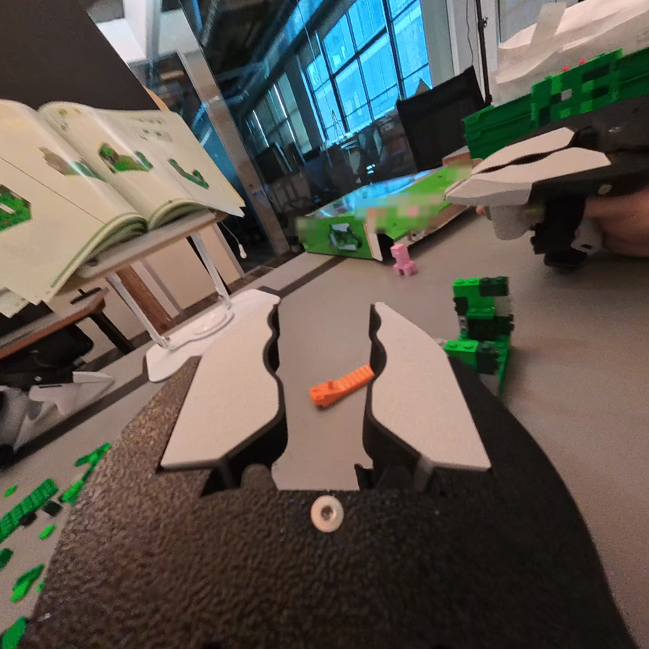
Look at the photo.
| excess range of the spot at pixel (118,80) relative to the orange brick separator at (339,385) | 17.3 cm |
| the spot at pixel (252,446) depth estimate | 6.6 cm |
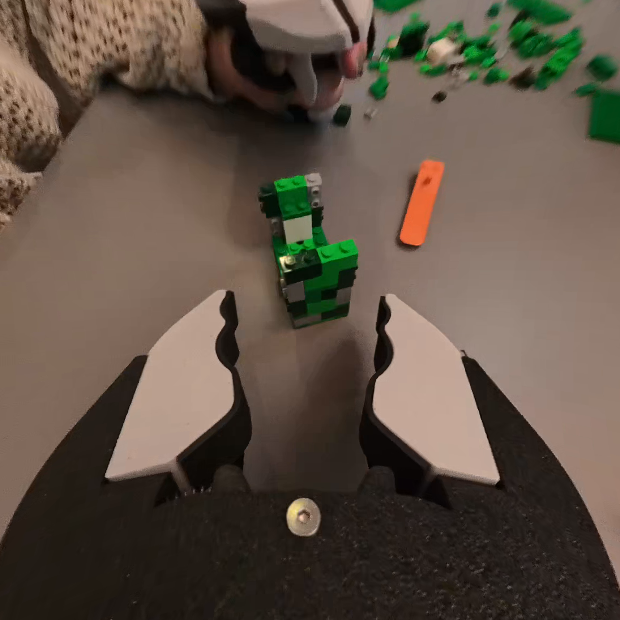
| the spot at pixel (188,176) depth estimate | 23.1 cm |
